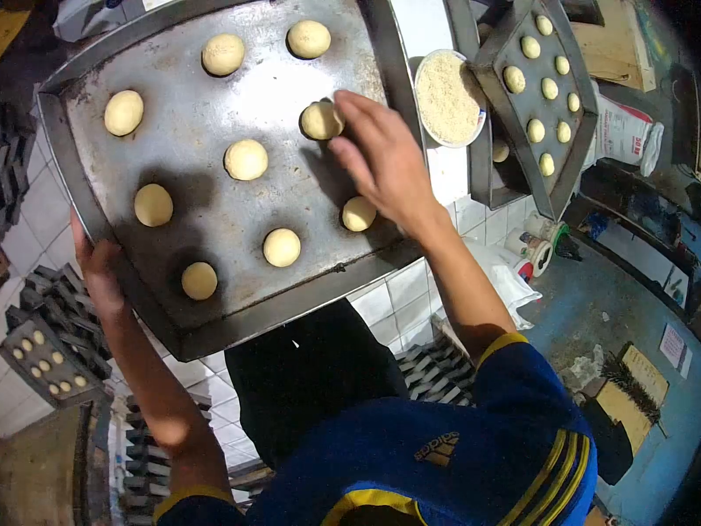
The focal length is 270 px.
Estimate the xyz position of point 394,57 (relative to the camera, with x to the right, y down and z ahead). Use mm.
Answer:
(72, -298, 312)

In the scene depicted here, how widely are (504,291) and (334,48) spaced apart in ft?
5.050

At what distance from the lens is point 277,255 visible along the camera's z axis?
357 millimetres

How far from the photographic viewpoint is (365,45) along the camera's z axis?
29.4 centimetres

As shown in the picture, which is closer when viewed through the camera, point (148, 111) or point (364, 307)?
point (148, 111)

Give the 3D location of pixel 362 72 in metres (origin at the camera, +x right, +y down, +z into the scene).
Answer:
(0.022, -0.265, 0.313)

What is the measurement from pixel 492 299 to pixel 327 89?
0.360 m

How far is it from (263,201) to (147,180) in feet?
0.517

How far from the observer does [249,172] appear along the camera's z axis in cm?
29.4

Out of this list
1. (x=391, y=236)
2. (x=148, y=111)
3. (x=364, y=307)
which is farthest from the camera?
(x=364, y=307)

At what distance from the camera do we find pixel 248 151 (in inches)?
10.93

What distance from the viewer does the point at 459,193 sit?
1.621ft

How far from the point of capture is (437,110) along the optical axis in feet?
1.096

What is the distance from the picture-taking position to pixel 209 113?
0.849 feet

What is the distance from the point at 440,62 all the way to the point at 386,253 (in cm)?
32.6

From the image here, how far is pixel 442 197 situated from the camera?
479 mm

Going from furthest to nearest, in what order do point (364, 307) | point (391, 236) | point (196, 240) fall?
point (364, 307)
point (391, 236)
point (196, 240)

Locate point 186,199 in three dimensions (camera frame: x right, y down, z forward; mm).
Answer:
(-202, -81, 290)

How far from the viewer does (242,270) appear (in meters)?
0.368

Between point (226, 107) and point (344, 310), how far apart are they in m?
0.460

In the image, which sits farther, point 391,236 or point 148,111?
point 391,236

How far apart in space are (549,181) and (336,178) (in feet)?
1.750
